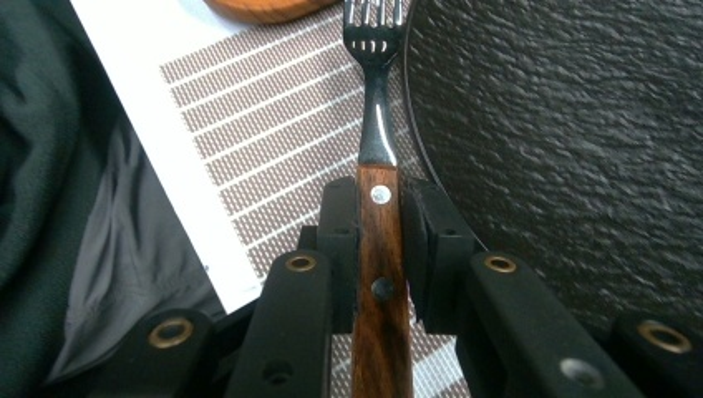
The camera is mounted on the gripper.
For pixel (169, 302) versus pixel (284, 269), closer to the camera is pixel (284, 269).
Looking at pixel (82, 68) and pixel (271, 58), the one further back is pixel (82, 68).
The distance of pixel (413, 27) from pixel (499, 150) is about 54 mm.
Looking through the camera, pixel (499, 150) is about 130 mm away.
